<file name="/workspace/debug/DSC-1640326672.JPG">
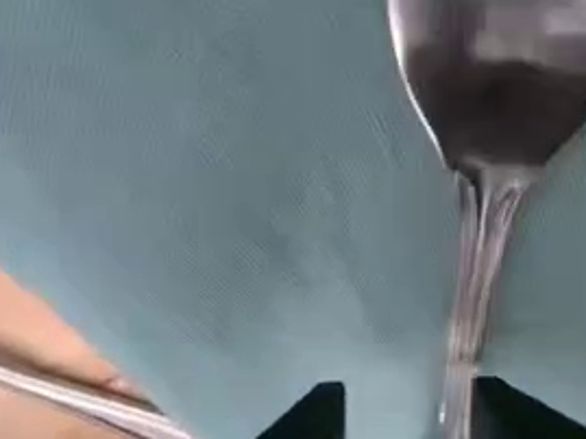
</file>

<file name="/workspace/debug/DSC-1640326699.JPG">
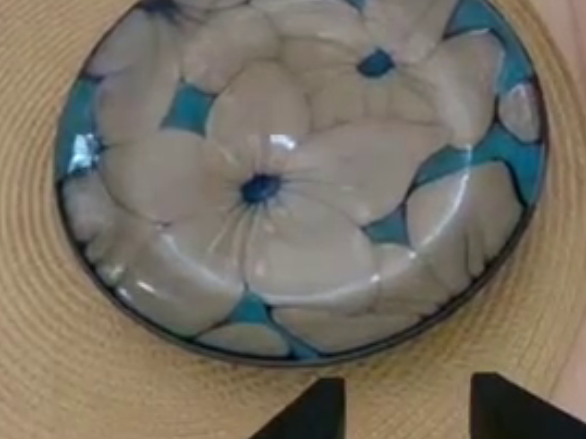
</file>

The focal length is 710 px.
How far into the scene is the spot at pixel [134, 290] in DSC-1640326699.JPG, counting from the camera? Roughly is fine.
29 centimeters
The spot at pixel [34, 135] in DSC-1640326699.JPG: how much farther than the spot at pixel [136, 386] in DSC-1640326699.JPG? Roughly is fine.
7 centimeters
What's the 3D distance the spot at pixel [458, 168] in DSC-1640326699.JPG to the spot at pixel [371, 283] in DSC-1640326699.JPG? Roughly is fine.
7 centimeters
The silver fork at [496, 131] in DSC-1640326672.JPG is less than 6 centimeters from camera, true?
no
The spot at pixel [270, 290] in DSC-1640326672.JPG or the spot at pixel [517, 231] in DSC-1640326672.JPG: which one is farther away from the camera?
the spot at pixel [270, 290] in DSC-1640326672.JPG
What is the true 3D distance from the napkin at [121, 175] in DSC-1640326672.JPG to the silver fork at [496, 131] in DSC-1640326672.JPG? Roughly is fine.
6 centimeters
